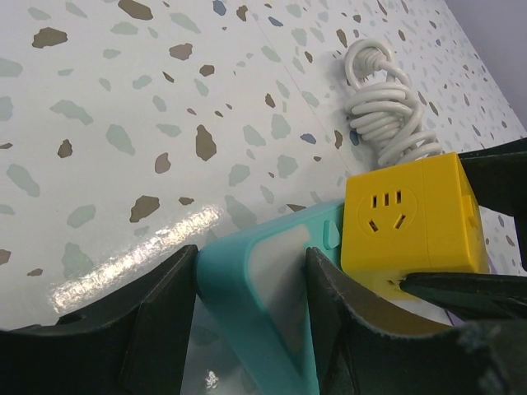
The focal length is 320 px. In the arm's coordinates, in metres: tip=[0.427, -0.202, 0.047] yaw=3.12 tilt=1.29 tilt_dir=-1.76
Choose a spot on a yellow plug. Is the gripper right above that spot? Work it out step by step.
Yellow plug: at (412, 220)
Where the gripper would land: (251, 253)
Offset right in the image ≈ 0.070 m
Offset up in the image ≈ 0.017 m
Image right, in the arm's axes = (cos(yaw), sin(yaw)) = (cos(3.12), sin(3.12)) = (-1.000, 0.022)
Image up, in the arm's axes = (-sin(yaw), cos(yaw)) = (-0.022, -1.000)
Move = offset right · image right + offset up · image up = 0.070 · (-1.000, 0.022) + 0.017 · (-0.022, -1.000) = (-0.070, -0.015) m
Goal = tip + move = (0.427, -0.202) + (-0.070, -0.015) = (0.357, -0.217) m
Length of the move = √((-0.070)² + (-0.015)²) = 0.072 m
Lined up (within 0.02 m)? 0.072 ≥ 0.02, so no
